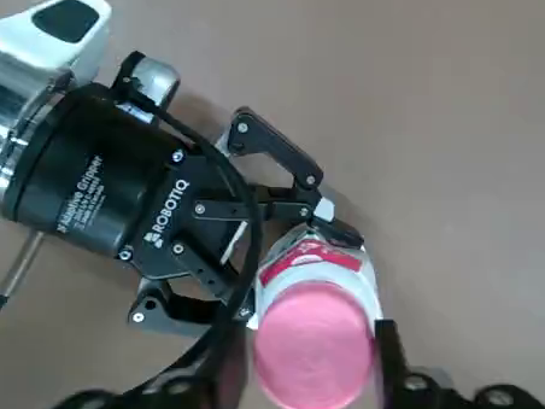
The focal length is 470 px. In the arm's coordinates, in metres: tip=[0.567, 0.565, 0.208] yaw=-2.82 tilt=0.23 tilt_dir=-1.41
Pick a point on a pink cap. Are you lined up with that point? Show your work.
Pink cap: at (314, 351)
Where the gripper would land: (311, 338)
Error right in the picture ~ 0.001 m
Error up in the picture ~ -0.003 m
Picture right, in the arm's axes = (cos(yaw), sin(yaw)) = (cos(-2.82), sin(-2.82)) = (-0.949, -0.316)
Picture up, in the arm's axes = (-sin(yaw), cos(yaw)) = (0.316, -0.949)
Move = error right * picture right + error up * picture up = 0.001 * (-0.949, -0.316) + (-0.003) * (0.316, -0.949) = (-0.002, 0.003) m
New position = tip + move = (0.567, 0.565) + (-0.002, 0.003) = (0.565, 0.568) m
Distance to move = sqrt((-0.002)**2 + 0.003**2) = 0.004 m
Lined up (within 0.02 m)? 0.004 < 0.02, so yes
